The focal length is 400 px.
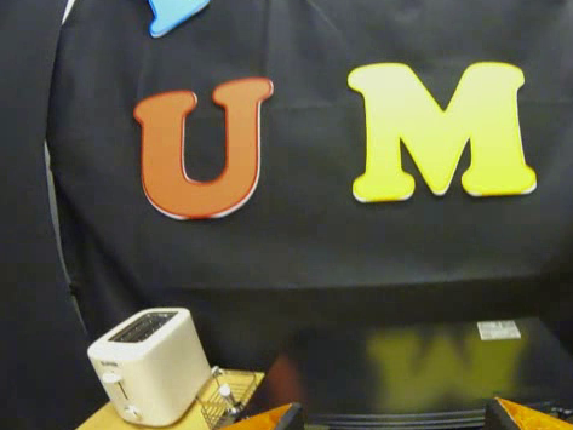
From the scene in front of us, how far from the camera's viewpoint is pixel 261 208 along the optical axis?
2.222 ft

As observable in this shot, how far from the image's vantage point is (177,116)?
72.1cm

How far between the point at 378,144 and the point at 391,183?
0.259 ft

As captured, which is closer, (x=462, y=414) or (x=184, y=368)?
(x=462, y=414)

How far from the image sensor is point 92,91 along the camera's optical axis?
2.443ft

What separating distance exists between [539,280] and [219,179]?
1.982ft

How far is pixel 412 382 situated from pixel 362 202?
389 mm

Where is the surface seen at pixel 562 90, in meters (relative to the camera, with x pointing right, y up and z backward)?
(0.480, 0.278, -0.540)

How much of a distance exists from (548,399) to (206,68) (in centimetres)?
78.9

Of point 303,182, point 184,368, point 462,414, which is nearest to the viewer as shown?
point 462,414

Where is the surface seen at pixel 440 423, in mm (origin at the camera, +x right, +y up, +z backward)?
(101, -173, -226)

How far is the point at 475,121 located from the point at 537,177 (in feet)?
0.51

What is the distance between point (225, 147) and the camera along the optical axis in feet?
2.30

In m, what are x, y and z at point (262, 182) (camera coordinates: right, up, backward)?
(-0.044, 0.065, -0.678)

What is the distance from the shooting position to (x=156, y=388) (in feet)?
1.57

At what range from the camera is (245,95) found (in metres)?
0.69

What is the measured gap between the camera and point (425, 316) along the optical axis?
1.961 ft

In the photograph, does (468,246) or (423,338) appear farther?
(468,246)

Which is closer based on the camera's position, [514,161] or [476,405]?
[476,405]

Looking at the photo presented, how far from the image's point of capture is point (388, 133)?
0.62 metres

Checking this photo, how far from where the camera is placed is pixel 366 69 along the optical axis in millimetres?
631

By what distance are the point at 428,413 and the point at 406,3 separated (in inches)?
29.38

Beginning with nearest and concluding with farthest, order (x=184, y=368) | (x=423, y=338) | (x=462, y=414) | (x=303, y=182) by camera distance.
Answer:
(x=462, y=414) < (x=423, y=338) < (x=184, y=368) < (x=303, y=182)
